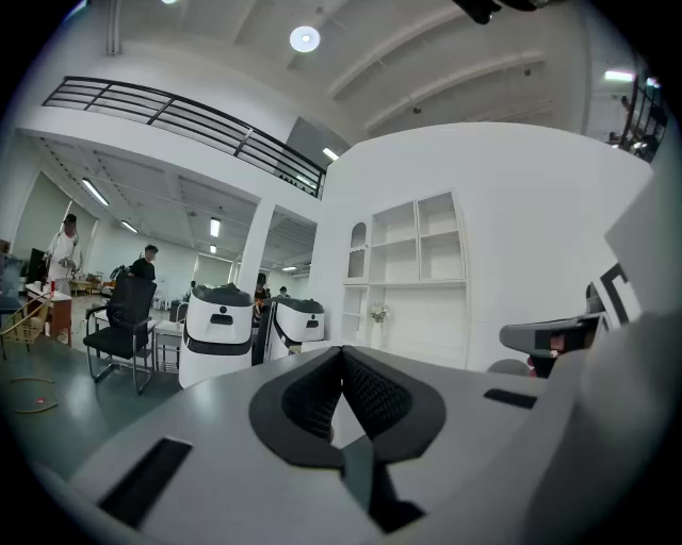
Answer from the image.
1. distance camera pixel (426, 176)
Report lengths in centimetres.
131.2cm
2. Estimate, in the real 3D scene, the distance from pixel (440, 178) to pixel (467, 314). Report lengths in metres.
1.186m
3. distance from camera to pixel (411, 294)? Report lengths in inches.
48.5in
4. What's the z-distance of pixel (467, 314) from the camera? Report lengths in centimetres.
77.0cm
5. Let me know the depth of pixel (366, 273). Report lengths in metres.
1.300m
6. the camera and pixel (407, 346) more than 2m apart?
nope
